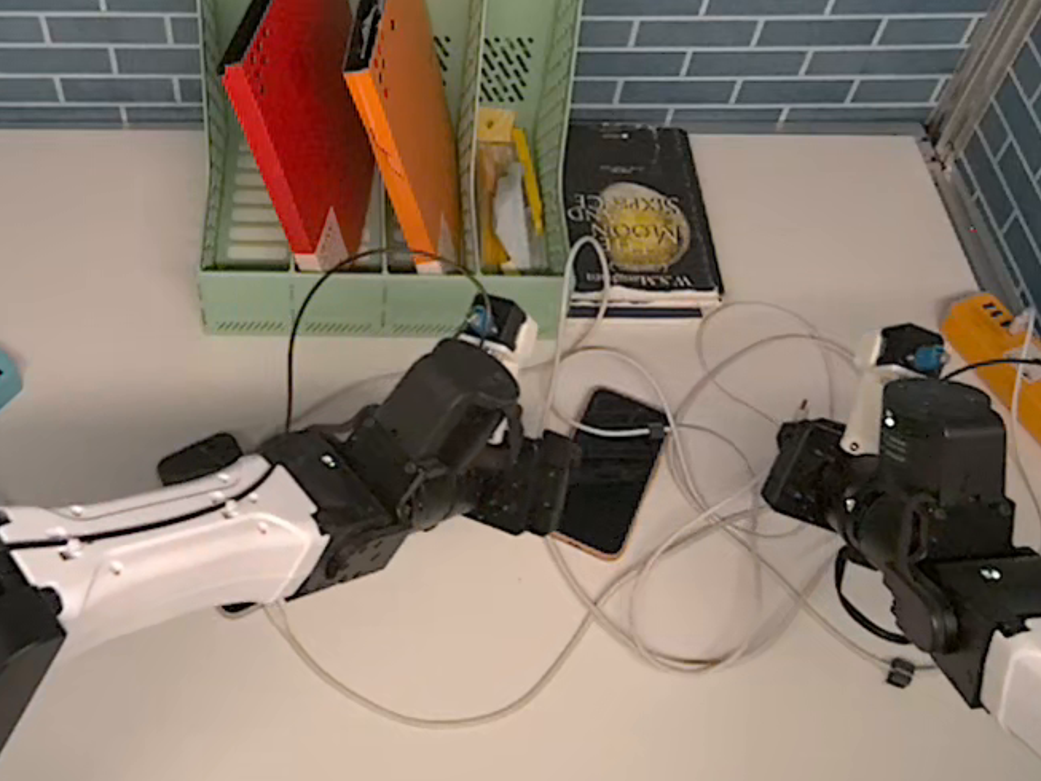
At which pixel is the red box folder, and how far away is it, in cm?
(294, 85), 86.0 cm
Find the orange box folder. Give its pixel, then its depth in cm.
(396, 78), 89.3 cm
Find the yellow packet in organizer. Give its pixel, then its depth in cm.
(509, 200), 111.8 cm
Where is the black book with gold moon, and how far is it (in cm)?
(632, 192), 115.1 cm
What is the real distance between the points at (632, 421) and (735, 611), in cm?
16.7
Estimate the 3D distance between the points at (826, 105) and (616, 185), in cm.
28.7
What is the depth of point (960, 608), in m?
0.609
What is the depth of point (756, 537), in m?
0.926
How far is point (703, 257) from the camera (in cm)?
110.1
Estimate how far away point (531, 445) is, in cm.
75.3
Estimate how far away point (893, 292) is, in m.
1.107
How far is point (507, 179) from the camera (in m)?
1.143
